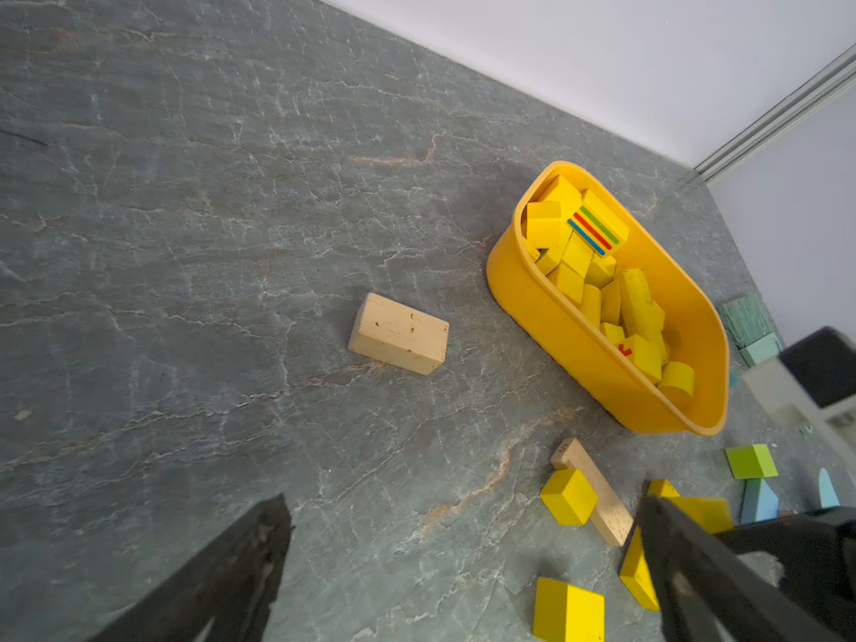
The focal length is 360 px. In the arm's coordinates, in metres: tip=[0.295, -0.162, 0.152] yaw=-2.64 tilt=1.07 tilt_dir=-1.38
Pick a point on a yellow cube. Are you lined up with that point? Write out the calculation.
Yellow cube: pixel (568, 496)
Where the gripper would land if lowered vertically: (335, 529)
Offset right in the picture ≈ 0.149 m
Offset up in the picture ≈ 0.018 m
Picture right, in the arm's axes = (cos(yaw), sin(yaw)) = (cos(-2.64), sin(-2.64)) = (-0.877, -0.481)
Picture up, in the arm's axes = (-sin(yaw), cos(yaw)) = (0.481, -0.877)
Move = offset right * picture right + offset up * picture up = 0.149 * (-0.877, -0.481) + 0.018 * (0.481, -0.877) = (-0.122, -0.087) m
Goal = tip + move = (0.295, -0.162) + (-0.122, -0.087) = (0.173, -0.249) m
Length of the move = sqrt((-0.122)^2 + (-0.087)^2) = 0.150 m
Lined up (within 0.02 m)? 0.150 >= 0.02, so no
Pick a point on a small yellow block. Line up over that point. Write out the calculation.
Small yellow block: pixel (675, 384)
Where the gripper would land if lowered vertically: (335, 529)
Offset right in the picture ≈ 0.272 m
Offset up in the picture ≈ 0.106 m
Picture right, in the arm's axes = (cos(yaw), sin(yaw)) = (cos(-2.64), sin(-2.64)) = (-0.877, -0.481)
Picture up, in the arm's axes = (-sin(yaw), cos(yaw)) = (0.481, -0.877)
Move = offset right * picture right + offset up * picture up = 0.272 * (-0.877, -0.481) + 0.106 * (0.481, -0.877) = (-0.188, -0.224) m
Goal = tip + move = (0.295, -0.162) + (-0.188, -0.224) = (0.107, -0.386) m
Length of the move = sqrt((-0.188)^2 + (-0.224)^2) = 0.292 m
Lined up already (within 0.02 m)? 0.292 >= 0.02, so no
